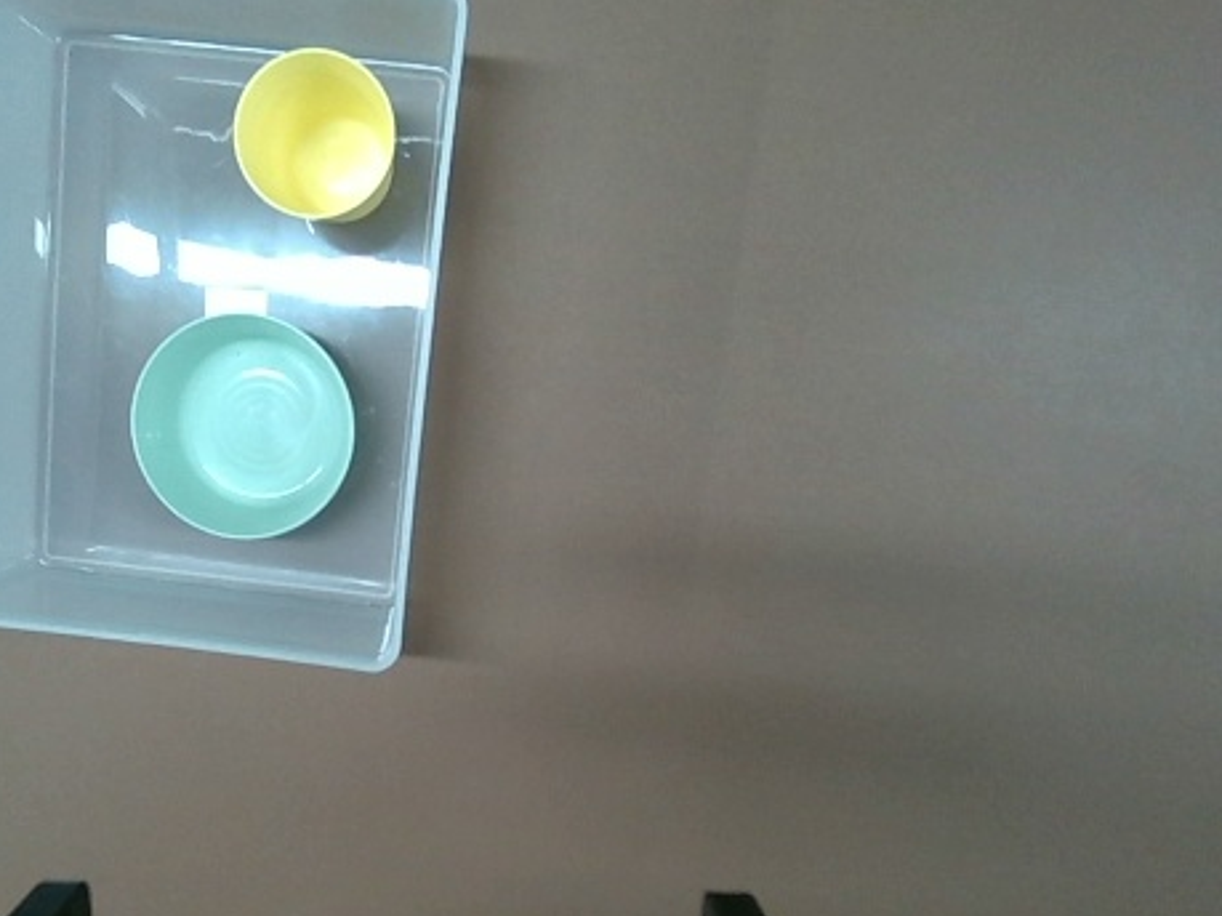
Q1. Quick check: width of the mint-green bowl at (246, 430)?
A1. 12.3 cm

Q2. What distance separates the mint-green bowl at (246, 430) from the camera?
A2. 59.3 cm

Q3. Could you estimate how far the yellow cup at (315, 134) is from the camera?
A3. 56.0 cm

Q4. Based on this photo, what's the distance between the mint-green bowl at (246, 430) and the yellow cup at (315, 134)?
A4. 16.6 cm

